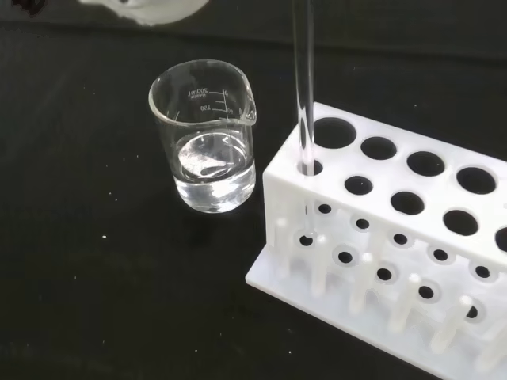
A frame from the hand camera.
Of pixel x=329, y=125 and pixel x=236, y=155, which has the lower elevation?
It's pixel x=236, y=155.
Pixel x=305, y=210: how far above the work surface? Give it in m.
Its height is 0.044 metres.
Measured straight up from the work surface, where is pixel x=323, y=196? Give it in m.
Its height is 0.085 metres.
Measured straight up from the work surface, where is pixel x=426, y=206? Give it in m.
Its height is 0.088 metres.
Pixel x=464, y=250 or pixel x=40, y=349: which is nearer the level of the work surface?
Pixel x=40, y=349 is lower.
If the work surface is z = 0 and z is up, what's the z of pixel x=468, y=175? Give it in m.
Its height is 0.080 metres.
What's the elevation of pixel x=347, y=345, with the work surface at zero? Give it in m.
Its height is 0.000 metres.
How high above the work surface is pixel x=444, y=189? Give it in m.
It's 0.088 metres up.
